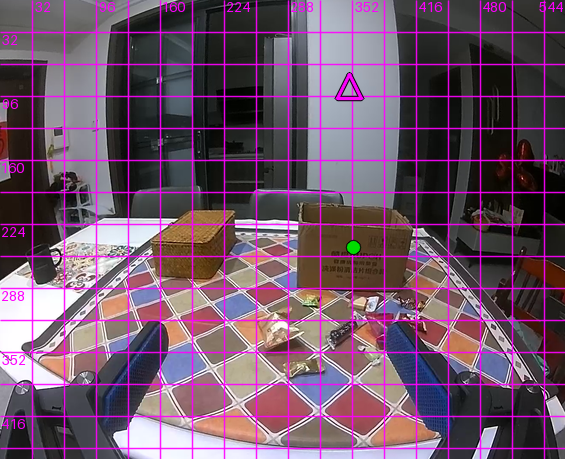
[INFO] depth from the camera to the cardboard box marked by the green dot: 50.2 cm.
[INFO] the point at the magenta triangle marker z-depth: 143.6 cm.
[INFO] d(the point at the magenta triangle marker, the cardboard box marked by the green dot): 134.9 cm.
